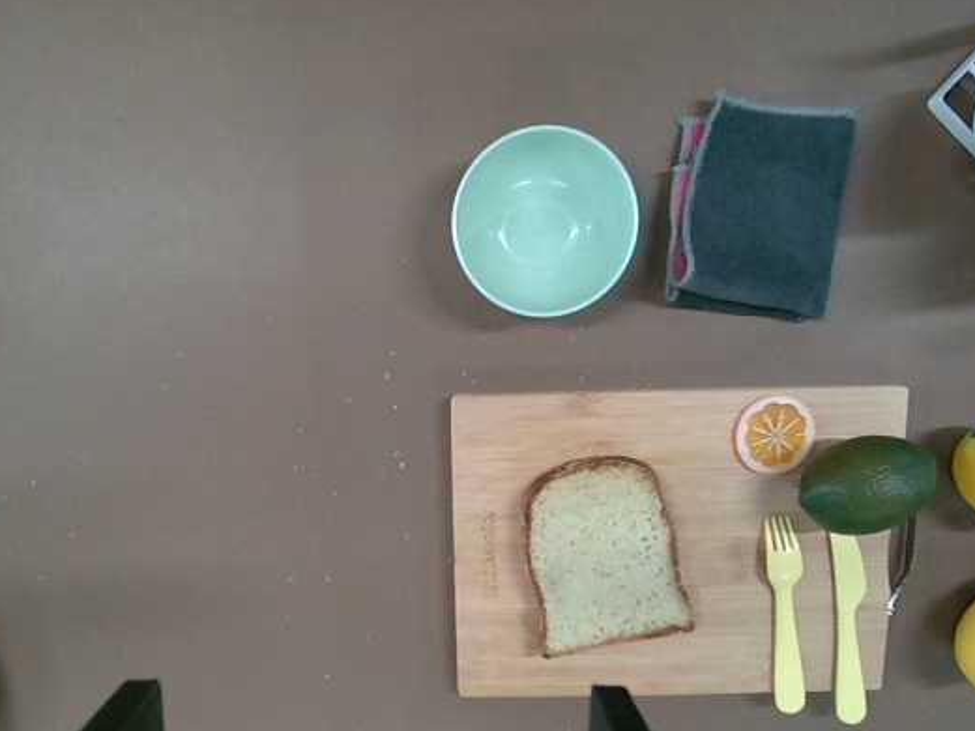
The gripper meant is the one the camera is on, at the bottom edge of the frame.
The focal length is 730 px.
the cutting board at (508, 436) offset left or right of the gripper (millimetres; positive means right): 70
the orange slice at (773, 430) distance from fingertips (millimetres): 442
Up or down in image to aim the fingers at the cutting board at (508, 436): up
the cutting board at (508, 436) ahead of fingertips along the gripper's pointing direction (millimetres): 370
